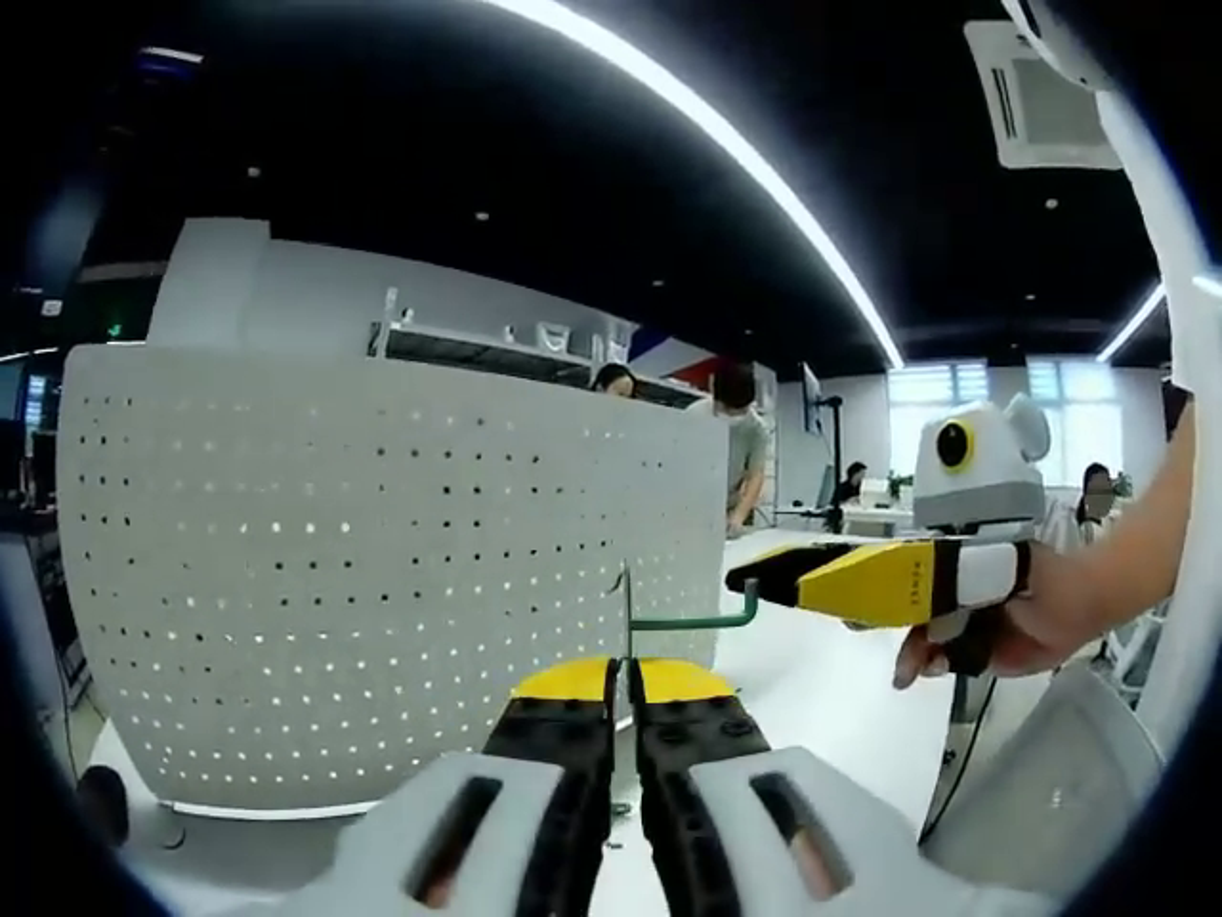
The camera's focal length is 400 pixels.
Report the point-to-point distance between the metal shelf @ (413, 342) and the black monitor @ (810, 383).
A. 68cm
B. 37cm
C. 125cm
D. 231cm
D
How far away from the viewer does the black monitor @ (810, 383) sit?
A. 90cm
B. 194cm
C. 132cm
B
